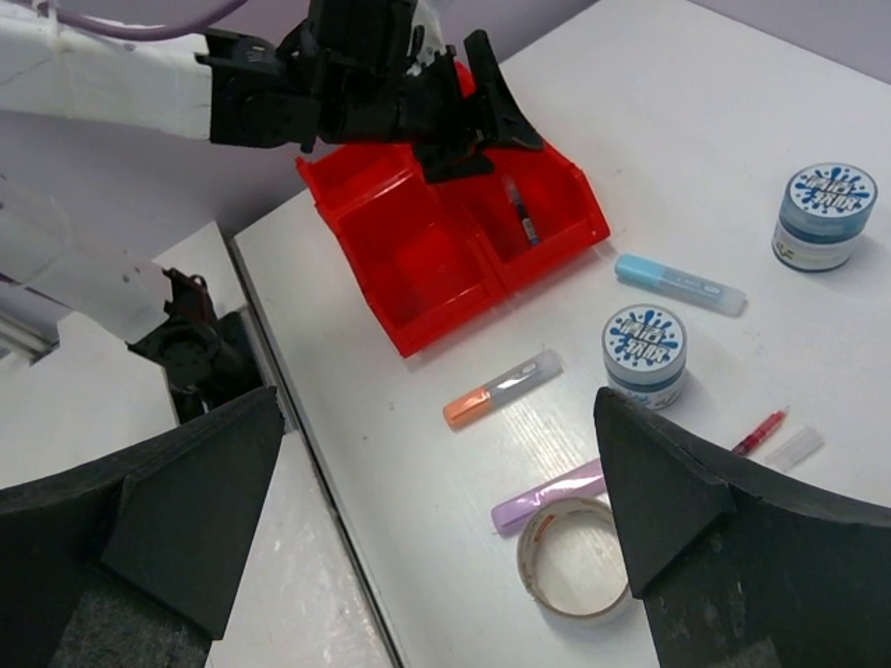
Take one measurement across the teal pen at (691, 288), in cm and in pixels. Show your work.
True size ≈ 11.9 cm
Edges: (615, 264), (744, 306)
Size in the image = √((744 − 615)² + (306 − 264)²) = 136 px
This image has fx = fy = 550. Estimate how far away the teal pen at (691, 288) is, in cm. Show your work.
Distance = focal length × true size ÷ size in the image = 550 × 11.9 ÷ 136 = 48.1 cm
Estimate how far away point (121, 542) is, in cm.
8.0
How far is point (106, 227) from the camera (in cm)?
72.6
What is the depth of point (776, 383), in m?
0.442
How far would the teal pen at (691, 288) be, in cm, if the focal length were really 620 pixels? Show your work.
Distance = focal length × true size ÷ size in the image = 620 × 11.9 ÷ 136 = 54.2 cm
